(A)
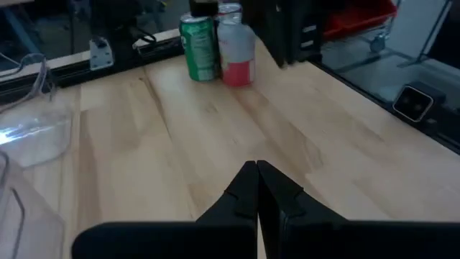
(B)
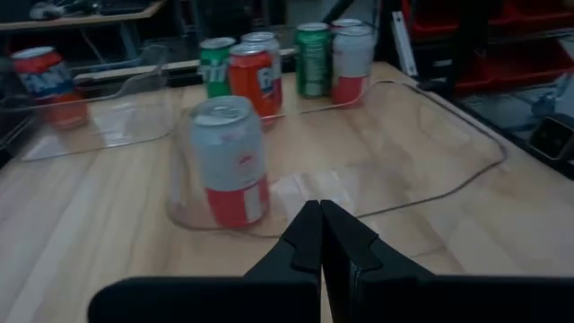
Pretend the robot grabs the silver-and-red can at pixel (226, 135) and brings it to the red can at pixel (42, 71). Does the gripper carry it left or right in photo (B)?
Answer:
left
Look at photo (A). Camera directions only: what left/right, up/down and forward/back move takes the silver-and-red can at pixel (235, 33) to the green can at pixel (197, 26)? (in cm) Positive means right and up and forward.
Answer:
-7, +2, +2
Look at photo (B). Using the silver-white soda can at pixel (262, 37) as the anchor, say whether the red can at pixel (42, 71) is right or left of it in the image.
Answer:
left
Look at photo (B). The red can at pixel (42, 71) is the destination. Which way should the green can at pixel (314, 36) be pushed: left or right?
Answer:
left
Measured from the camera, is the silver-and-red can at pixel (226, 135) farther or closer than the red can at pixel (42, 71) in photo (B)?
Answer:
closer
